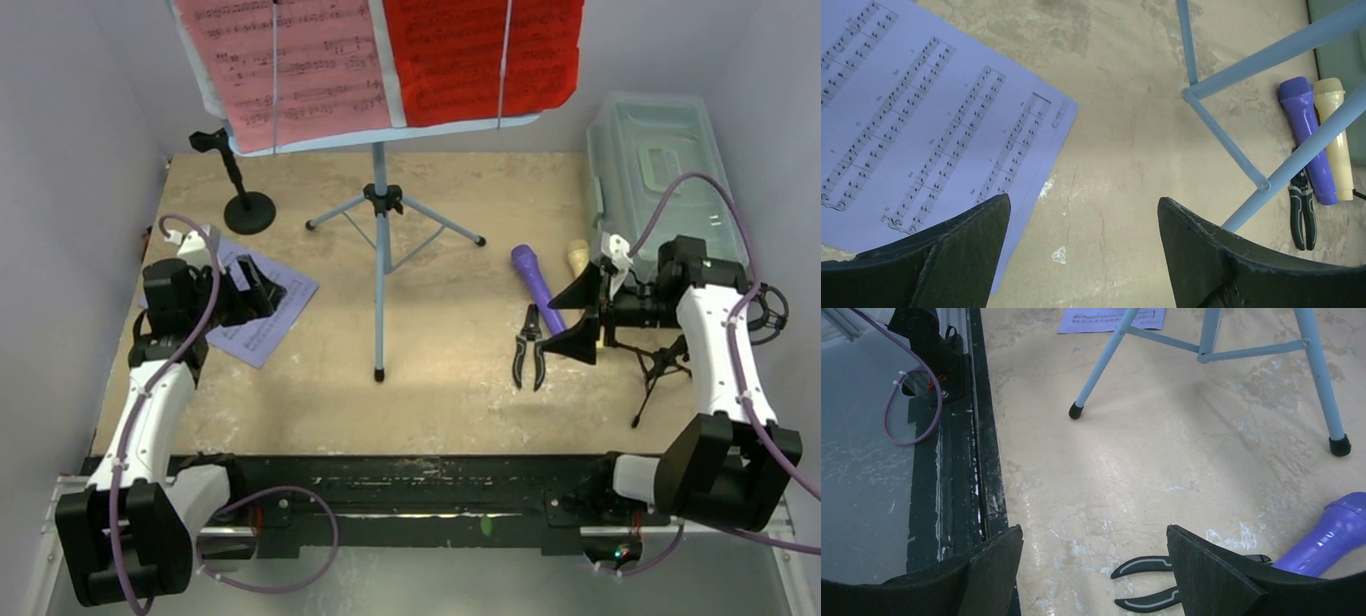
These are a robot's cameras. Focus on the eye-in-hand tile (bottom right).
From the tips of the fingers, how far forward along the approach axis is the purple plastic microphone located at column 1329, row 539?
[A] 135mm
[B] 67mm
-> B
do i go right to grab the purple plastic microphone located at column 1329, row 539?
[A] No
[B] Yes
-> B
